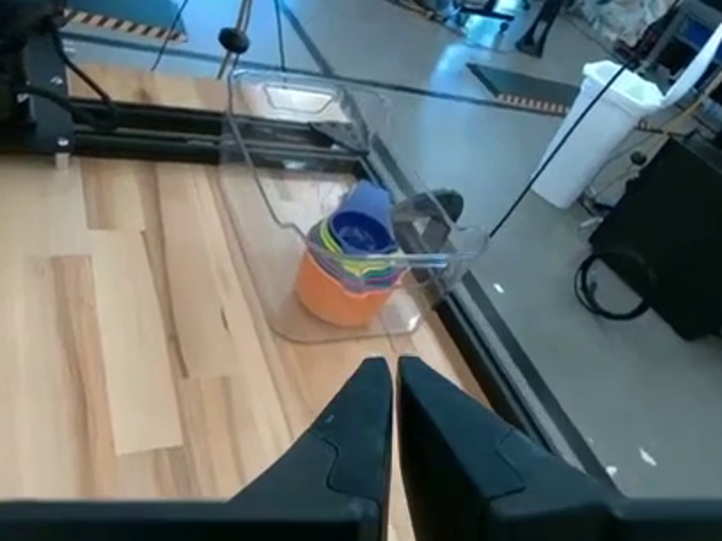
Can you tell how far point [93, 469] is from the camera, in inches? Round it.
13 inches.

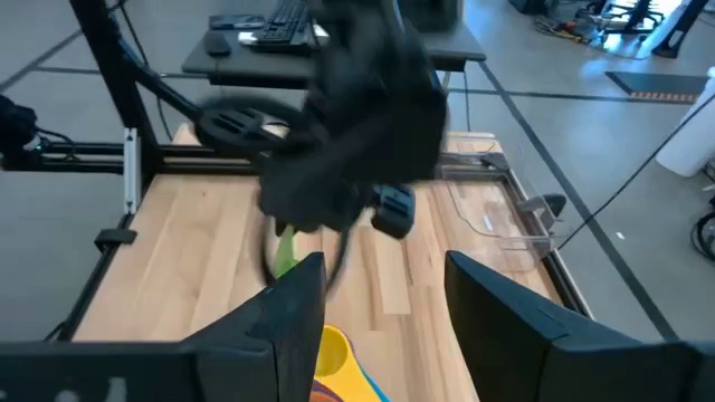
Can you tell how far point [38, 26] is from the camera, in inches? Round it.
121 inches.

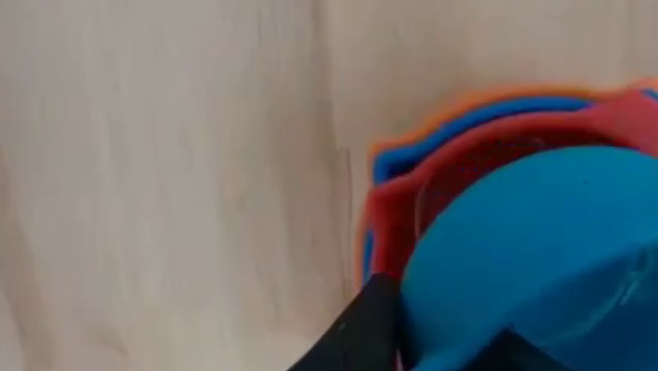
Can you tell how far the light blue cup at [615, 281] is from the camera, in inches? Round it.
4 inches.

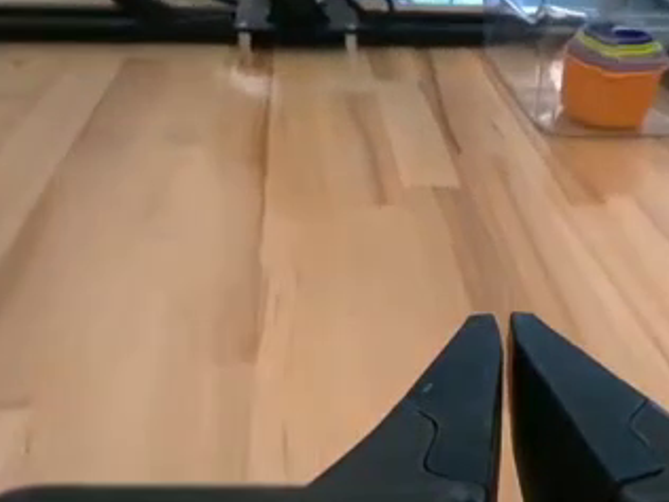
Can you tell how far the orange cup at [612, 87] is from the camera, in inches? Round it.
21 inches.

